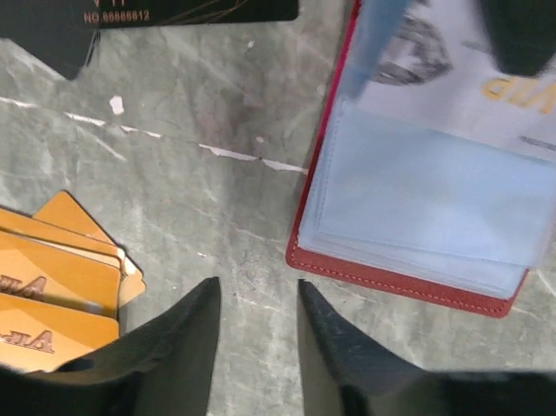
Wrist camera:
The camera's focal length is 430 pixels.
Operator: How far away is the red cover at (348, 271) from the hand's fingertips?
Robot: 59 mm
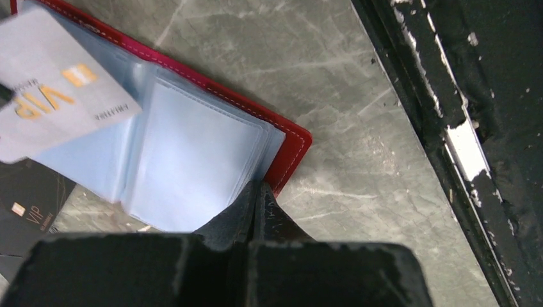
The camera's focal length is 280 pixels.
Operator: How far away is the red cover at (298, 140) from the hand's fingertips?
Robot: 34 mm
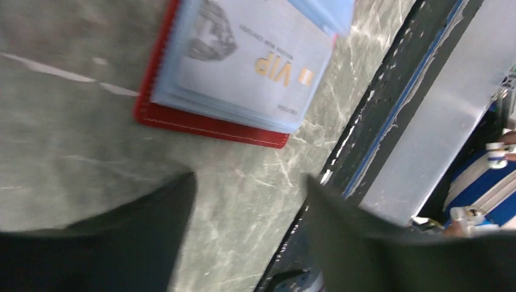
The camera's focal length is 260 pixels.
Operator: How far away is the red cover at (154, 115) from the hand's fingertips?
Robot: 61 mm
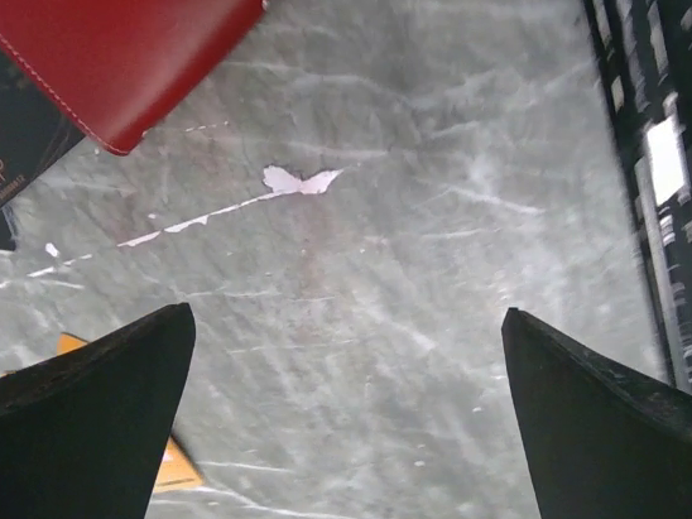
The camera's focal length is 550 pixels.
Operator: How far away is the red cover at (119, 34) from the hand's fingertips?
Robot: 140 mm
